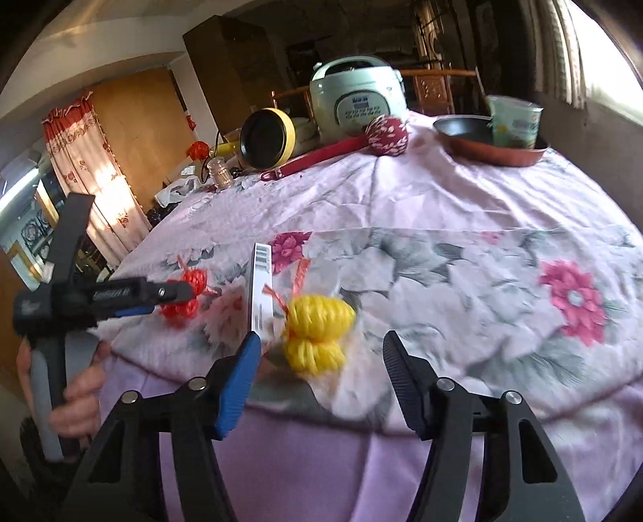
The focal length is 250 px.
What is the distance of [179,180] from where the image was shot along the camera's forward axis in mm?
1664

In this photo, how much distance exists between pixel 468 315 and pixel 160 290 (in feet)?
0.778

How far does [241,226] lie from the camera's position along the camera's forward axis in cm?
34.8

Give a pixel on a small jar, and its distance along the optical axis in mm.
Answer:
[221, 173], 511 mm

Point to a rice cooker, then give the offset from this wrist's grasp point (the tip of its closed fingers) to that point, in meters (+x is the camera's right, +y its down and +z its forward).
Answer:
(358, 100), offset (0.068, -0.381, 0.275)

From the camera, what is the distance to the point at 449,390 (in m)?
0.070

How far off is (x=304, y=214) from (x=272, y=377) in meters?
0.216

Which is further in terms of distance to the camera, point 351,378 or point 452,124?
point 452,124

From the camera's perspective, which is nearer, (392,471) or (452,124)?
(392,471)

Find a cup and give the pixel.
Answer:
[515, 125]

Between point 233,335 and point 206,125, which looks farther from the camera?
point 206,125

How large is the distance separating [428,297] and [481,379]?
0.078 metres

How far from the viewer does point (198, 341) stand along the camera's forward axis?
204mm

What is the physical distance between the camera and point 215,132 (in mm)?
2061

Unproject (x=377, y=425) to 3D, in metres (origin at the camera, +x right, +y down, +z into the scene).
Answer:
(0.032, 0.091, 0.124)

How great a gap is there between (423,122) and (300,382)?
0.611 meters

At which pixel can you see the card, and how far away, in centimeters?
(258, 287), 17.5 centimeters

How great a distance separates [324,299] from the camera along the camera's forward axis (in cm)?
14.7

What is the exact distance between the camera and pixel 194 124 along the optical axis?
77.61 inches

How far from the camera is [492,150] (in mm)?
302

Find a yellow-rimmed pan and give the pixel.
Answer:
(267, 139)

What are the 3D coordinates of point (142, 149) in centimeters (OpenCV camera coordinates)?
(-150.3, -102.6, 144.6)

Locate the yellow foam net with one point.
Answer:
(318, 329)
